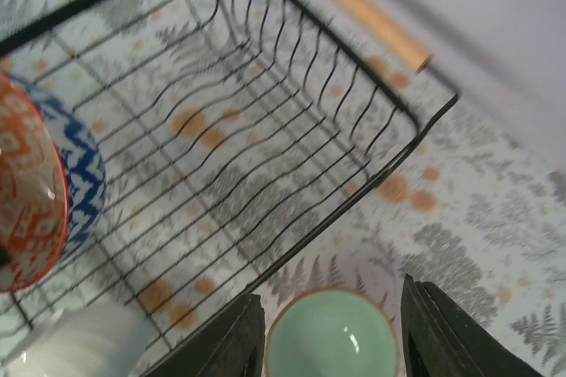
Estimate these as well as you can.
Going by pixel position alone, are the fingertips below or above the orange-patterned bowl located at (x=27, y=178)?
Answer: below
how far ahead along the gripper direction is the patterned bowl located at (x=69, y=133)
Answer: 3.1 in
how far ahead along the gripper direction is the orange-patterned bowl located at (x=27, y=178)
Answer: 4.5 in
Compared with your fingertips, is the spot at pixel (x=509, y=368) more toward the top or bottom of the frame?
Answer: bottom
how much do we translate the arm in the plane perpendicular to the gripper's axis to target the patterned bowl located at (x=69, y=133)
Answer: left: 4.9 in, up: 1.1 in
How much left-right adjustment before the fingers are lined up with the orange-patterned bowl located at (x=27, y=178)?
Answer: left: 7.4 in
